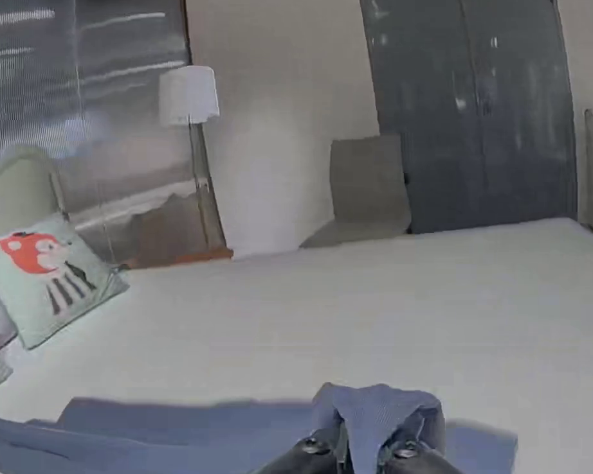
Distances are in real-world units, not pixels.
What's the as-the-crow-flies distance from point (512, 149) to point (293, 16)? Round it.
74 in
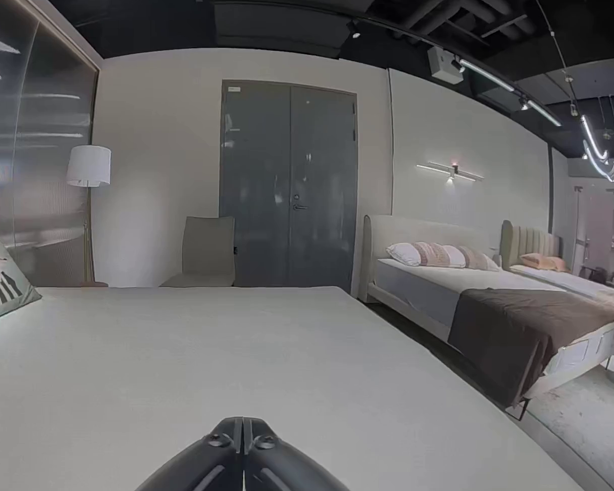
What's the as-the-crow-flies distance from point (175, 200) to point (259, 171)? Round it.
35 in
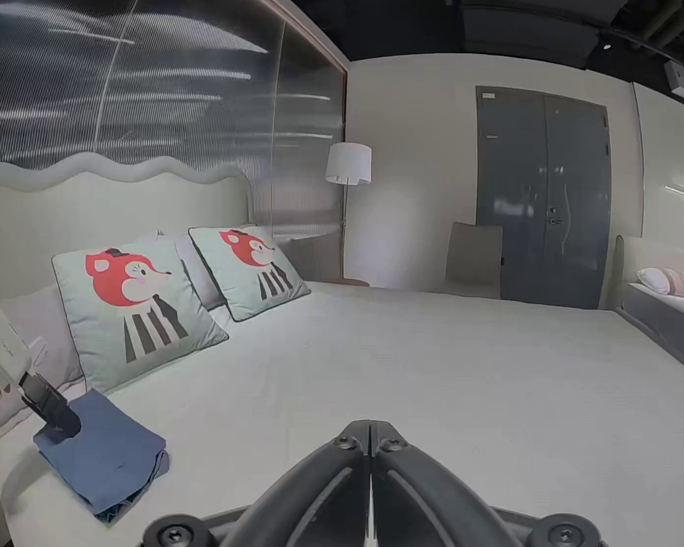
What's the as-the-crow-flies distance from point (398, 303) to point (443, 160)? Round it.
80 in
